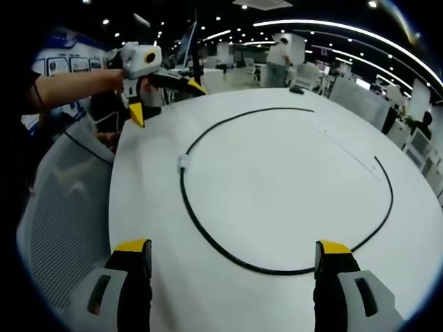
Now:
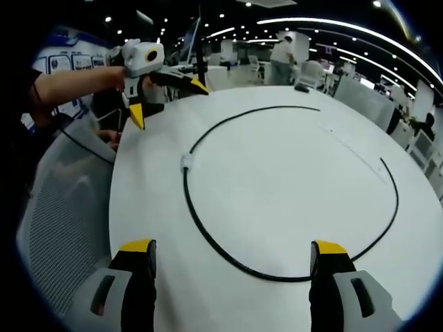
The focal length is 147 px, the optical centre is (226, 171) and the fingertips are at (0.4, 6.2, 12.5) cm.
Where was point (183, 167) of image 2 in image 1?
[180, 168]
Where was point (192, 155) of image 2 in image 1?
[189, 156]
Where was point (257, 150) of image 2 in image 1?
[252, 150]
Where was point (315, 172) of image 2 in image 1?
[309, 171]
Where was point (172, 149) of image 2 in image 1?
[169, 150]
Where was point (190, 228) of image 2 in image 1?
[188, 227]
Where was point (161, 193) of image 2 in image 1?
[159, 193]
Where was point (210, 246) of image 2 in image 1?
[208, 243]
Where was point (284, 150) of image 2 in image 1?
[279, 150]
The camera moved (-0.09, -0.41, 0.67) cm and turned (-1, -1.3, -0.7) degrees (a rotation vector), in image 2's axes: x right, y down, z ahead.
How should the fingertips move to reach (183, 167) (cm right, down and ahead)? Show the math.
Match in image 1: (180, 168)
Lens distortion: small
Without the rotation = (180, 168) rotated by (1, 1.3, 0.7) degrees = (184, 165)
Shift in y = 165 − 167 = -2 px, too small to triangulate
Depth by eye ≈ 24.9 cm
Right of the camera ≈ -7.5 cm
Down from the camera ≈ -0.8 cm
Offset = (right, down, depth) − fingertips = (-7.5, -0.8, 24.9) − (0.4, 6.2, 12.5) = (-7.9, -7.0, 12.4) cm
If I closed now, would that point be between the fingertips? no
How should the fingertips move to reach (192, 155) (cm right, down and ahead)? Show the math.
Match in image 1: (189, 156)
Lens distortion: small
Without the rotation = (189, 156) rotated by (1, 1.3, 0.7) degrees = (193, 153)
Shift in y = 153 − 155 = -2 px, too small to triangulate
Depth by eye ≈ 28.2 cm
Right of the camera ≈ -6.7 cm
Down from the camera ≈ -3.3 cm
Offset = (right, down, depth) − fingertips = (-6.7, -3.3, 28.2) − (0.4, 6.2, 12.5) = (-7.1, -9.5, 15.7) cm
If I closed now, would that point be between the fingertips? no
